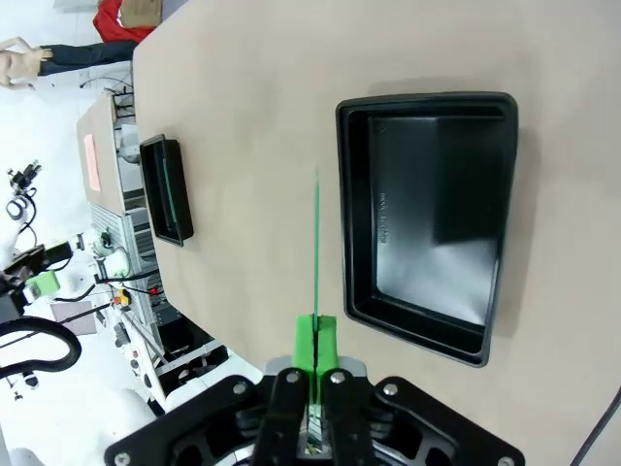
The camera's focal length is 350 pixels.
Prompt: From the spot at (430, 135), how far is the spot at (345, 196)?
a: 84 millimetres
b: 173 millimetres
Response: a

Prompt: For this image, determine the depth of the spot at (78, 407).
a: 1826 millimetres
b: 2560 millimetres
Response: b

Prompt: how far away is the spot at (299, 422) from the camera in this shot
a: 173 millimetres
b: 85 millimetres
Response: b

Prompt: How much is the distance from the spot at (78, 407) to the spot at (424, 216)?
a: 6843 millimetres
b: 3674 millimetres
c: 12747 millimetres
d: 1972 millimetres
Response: b

